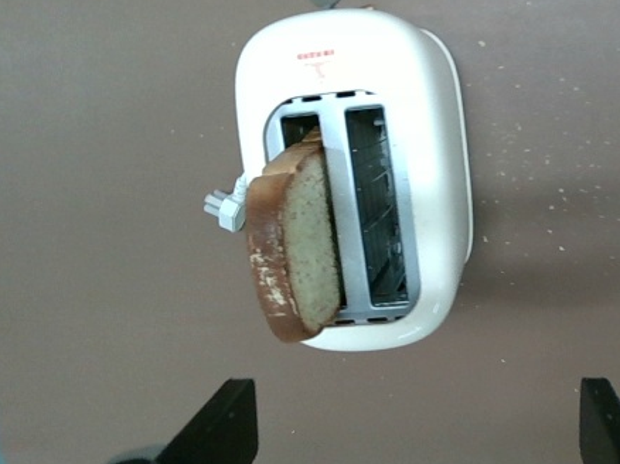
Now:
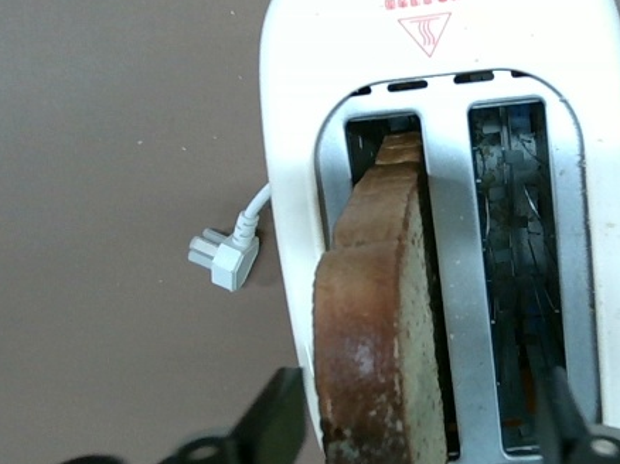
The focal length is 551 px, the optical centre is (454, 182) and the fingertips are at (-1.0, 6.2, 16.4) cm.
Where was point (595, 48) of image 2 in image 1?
[407, 78]
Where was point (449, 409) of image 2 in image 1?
[341, 280]
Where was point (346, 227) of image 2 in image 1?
[268, 167]
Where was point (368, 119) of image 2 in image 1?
[293, 117]
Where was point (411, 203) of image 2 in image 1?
[308, 159]
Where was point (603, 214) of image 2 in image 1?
[415, 167]
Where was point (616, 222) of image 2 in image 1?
[423, 172]
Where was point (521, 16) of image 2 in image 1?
[367, 62]
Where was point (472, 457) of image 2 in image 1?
[353, 308]
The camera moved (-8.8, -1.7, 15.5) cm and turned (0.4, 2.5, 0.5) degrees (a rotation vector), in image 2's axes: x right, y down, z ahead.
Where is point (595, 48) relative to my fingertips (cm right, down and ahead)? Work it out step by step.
In image 1: (407, 78)
Lens distortion: small
Corrected for the turn = (407, 78) rotated by (-0.4, -2.5, -0.5) degrees = (382, 82)
Parallax in x = 382 − 595 = -213 px
Pixels from centre = 382 − 454 = -72 px
Depth = (focal length × move right − pixels from centre × move ahead) ÷ parallax = (551 × (-8.8) − (-72) × 15.5) ÷ (-213) = (-4848.8 − (-1116)) ÷ (-213) = -3732.8 ÷ (-213) = 17.5 cm
Right of the camera = (x − centre x) × depth ÷ focal length = (595 − 454) × 17.5 ÷ 551 = 4.5 cm
Down from the camera = (y − centre y) × depth ÷ focal length = (48 − 182) × 17.5 ÷ 551 = -4.3 cm
Offset = (right, down, depth) − fingertips = (4.5, -4.3, 17.5) − (-1.0, 6.2, 16.4) = (5.5, -10.5, 1.1) cm
Between the fingers? no
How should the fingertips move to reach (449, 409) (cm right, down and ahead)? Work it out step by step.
In image 1: (341, 280)
Lens distortion: small
Corrected for the turn = (341, 280) rotated by (-0.4, -2.5, -0.5) degrees = (316, 286)
Parallax in x = 316 − 449 = -133 px
Pixels from centre = 316 − 454 = -138 px
Depth = (focal length × move right − pixels from centre × move ahead) ÷ parallax = (551 × (-8.8) − (-138) × 15.5) ÷ (-133) = (-4848.8 − (-2139)) ÷ (-133) = -2709.8 ÷ (-133) = 20.4 cm
Right of the camera = (x − centre x) × depth ÷ focal length = (449 − 454) × 20.4 ÷ 551 = -0.2 cm
Down from the camera = (y − centre y) × depth ÷ focal length = (409 − 182) × 20.4 ÷ 551 = 8.4 cm
Offset = (right, down, depth) − fingertips = (-0.2, 8.4, 20.4) − (-1.0, 6.2, 16.4) = (0.8, 2.2, 4.0) cm
Between the fingers? no
